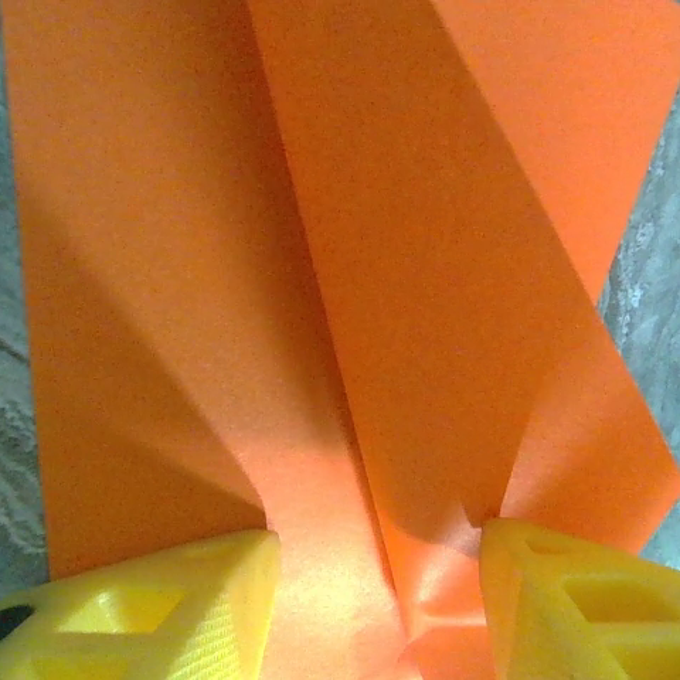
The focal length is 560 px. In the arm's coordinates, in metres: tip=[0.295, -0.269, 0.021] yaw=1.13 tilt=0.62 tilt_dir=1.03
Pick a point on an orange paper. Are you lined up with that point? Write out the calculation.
Orange paper: at (191, 390)
Spot straight below the gripper: (353, 532)
Gap right in the image ≈ -0.022 m
Gap up in the image ≈ 0.037 m
Image right, in the arm's axes = (cos(yaw), sin(yaw)) = (cos(1.13), sin(1.13)) = (0.427, 0.904)
Image up, in the arm's axes = (-sin(yaw), cos(yaw)) = (-0.904, 0.427)
Move = gap right · image right + gap up · image up = -0.022 · (0.427, 0.904) + 0.037 · (-0.904, 0.427) = (-0.043, -0.004) m
New position = tip + move = (0.295, -0.269) + (-0.043, -0.004) = (0.252, -0.273) m
Distance to move = √((-0.043)² + (-0.004)²) = 0.043 m
Lined up (within 0.02 m)? 0.043 ≥ 0.02, so no
